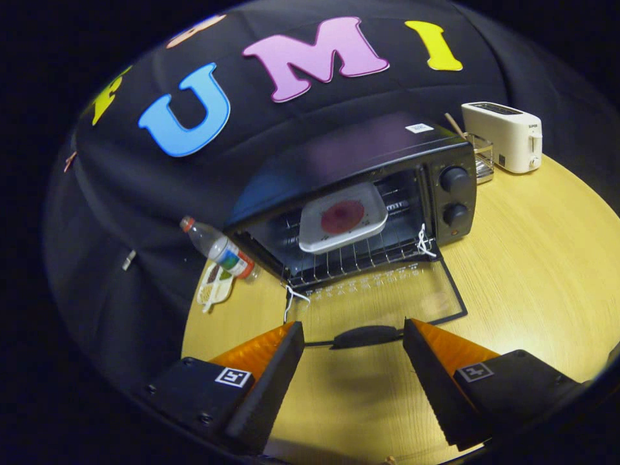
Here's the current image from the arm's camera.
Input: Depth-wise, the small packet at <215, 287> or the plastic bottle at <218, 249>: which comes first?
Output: the plastic bottle
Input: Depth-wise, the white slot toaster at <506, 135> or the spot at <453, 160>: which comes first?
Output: the spot at <453, 160>
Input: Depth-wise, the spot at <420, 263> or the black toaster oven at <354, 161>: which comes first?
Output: the black toaster oven at <354, 161>
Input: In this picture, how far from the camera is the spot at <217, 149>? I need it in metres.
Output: 0.58 metres
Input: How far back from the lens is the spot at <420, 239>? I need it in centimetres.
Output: 28 centimetres
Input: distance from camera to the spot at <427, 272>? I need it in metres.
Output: 0.28 metres
